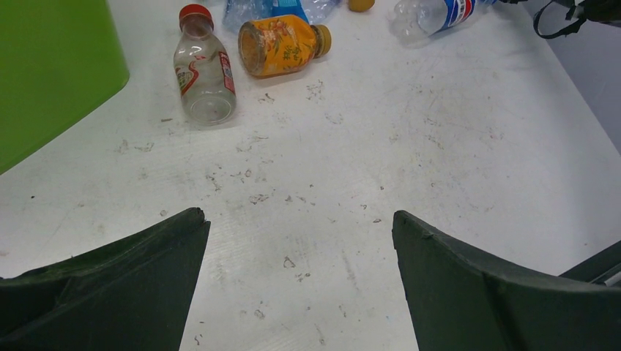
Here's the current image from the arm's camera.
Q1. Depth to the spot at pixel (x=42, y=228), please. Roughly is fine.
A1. 0.30 m.

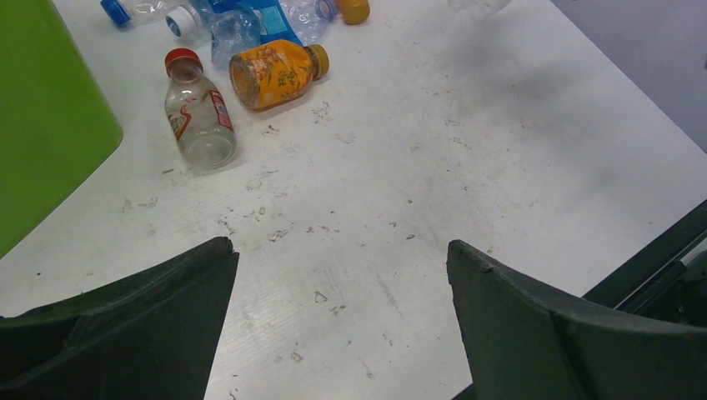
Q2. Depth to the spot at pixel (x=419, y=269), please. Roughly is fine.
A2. 0.39 m.

